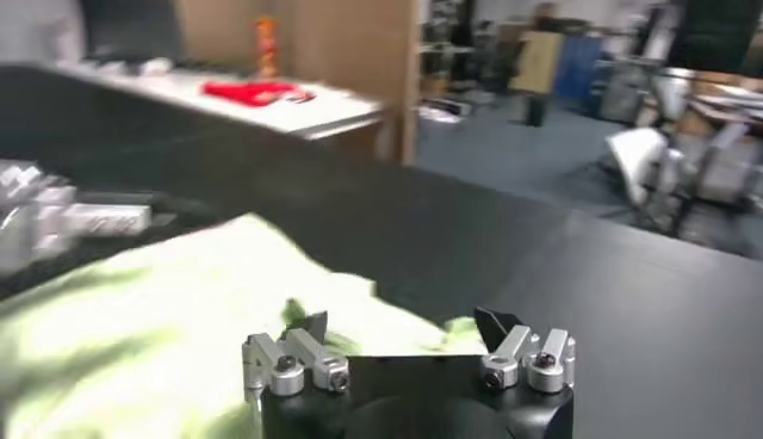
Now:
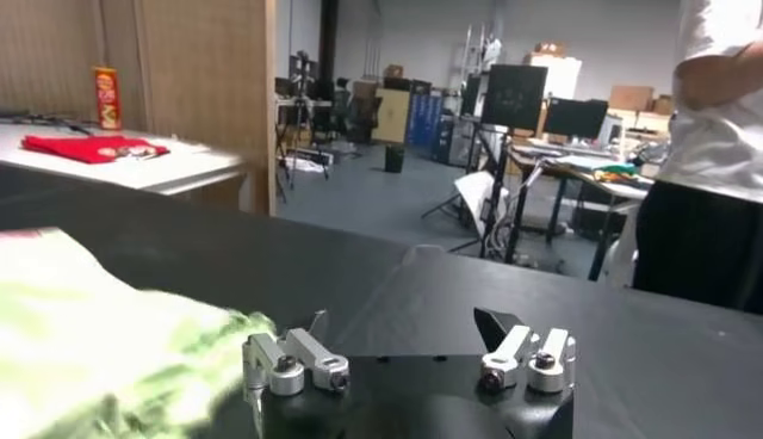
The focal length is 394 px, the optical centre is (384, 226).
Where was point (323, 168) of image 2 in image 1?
[458, 119]
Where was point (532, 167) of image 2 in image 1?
[725, 123]
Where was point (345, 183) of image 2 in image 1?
[480, 135]
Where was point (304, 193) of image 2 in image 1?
[437, 144]
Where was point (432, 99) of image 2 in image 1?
[588, 41]
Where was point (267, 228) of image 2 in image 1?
[408, 179]
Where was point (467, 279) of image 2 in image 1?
[646, 260]
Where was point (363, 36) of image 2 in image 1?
out of view
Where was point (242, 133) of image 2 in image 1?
[383, 80]
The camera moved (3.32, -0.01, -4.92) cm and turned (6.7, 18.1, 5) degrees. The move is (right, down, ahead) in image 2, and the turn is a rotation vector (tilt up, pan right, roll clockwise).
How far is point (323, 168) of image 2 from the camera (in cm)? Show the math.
Same point in image 1: (458, 119)
Lens distortion: small
Without the rotation = (458, 119) rotated by (-6.7, -18.1, -5) degrees = (325, 167)
Disparity in x = 325 - 323 = 2 px, too small to triangulate
Depth by eye ~ 486.4 cm
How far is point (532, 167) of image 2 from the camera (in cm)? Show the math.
Same point in image 1: (725, 123)
Lens distortion: small
Without the rotation = (725, 123) rotated by (-6.7, -18.1, -5) degrees = (539, 166)
Disparity in x = 539 - 532 = 7 px, too small to triangulate
Depth by eye ~ 210.0 cm
